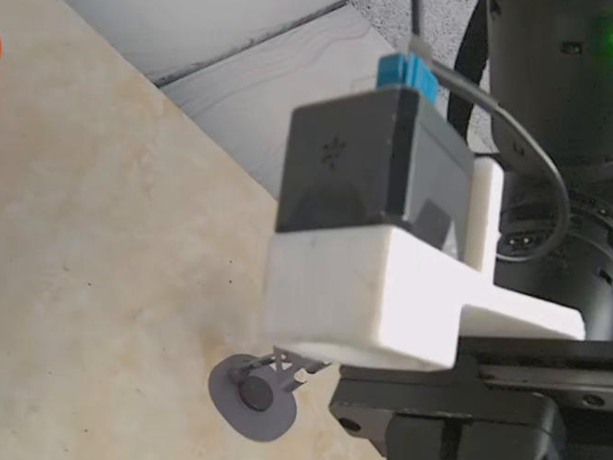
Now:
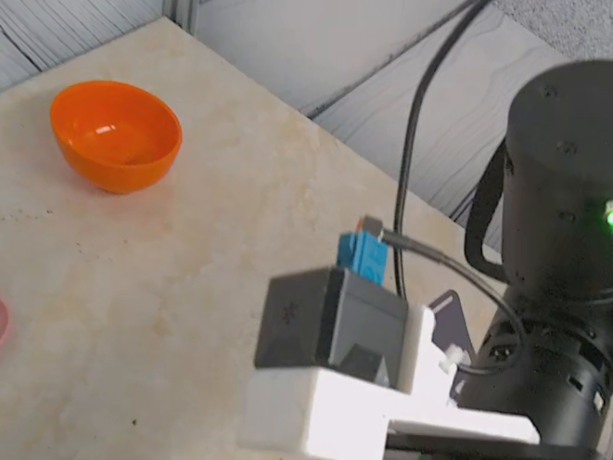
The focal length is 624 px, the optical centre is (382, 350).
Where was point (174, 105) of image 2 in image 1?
out of view
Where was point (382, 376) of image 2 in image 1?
moved
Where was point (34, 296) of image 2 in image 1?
out of view
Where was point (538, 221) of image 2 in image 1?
moved
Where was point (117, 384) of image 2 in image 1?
out of view
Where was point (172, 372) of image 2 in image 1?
out of view
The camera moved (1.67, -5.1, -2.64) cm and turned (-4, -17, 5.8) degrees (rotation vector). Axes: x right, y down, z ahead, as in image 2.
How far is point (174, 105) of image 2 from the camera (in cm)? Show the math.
In image 1: out of view, so can't triangulate
Depth by eye ≈ 69.7 cm
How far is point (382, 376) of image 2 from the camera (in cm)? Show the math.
In image 1: it moved, so can't triangulate
Depth by eye ≈ 17.3 cm
